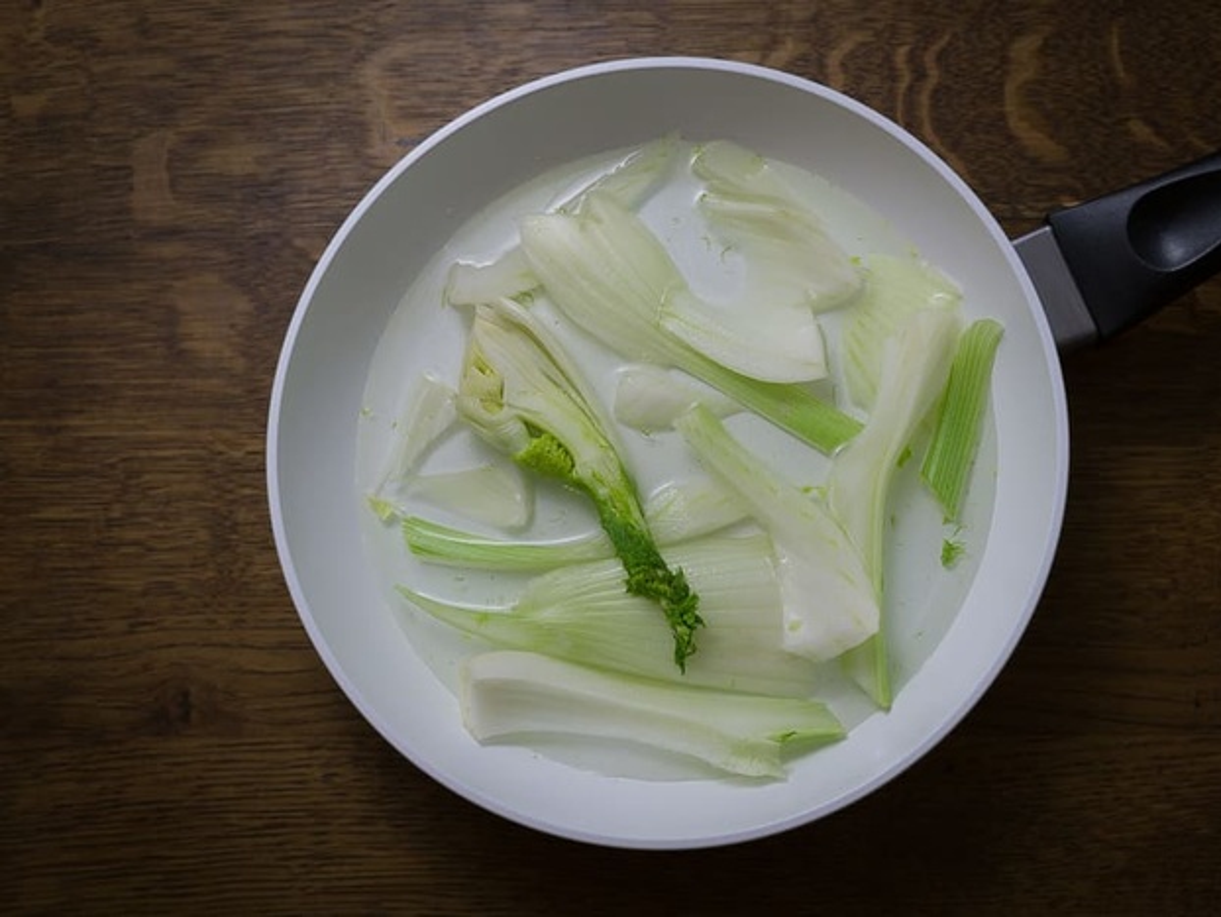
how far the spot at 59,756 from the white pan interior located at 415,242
19.7 centimeters
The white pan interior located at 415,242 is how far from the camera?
56.5 centimeters
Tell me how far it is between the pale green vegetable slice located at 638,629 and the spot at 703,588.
2.3 centimeters
